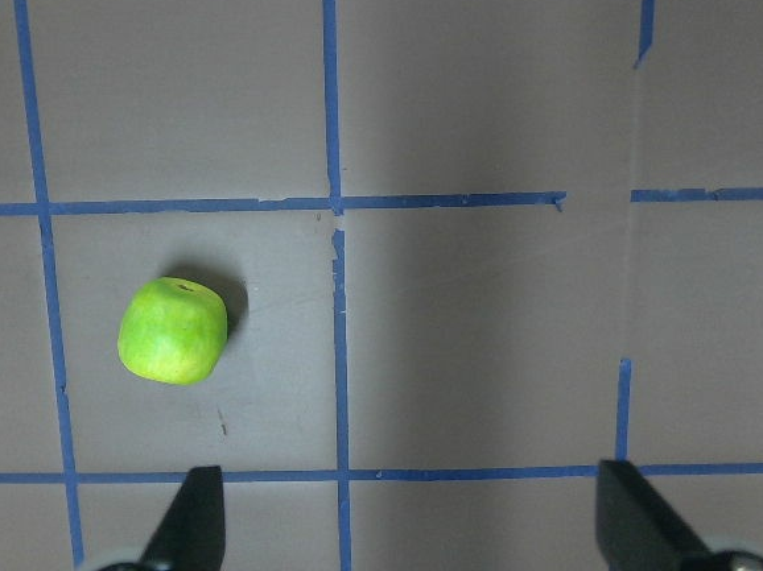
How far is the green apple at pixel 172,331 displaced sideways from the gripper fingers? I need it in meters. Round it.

left: 0.15 meters

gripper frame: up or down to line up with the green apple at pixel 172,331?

down

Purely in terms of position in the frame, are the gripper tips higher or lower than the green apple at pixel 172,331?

lower

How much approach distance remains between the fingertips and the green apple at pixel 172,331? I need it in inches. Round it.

~11 inches

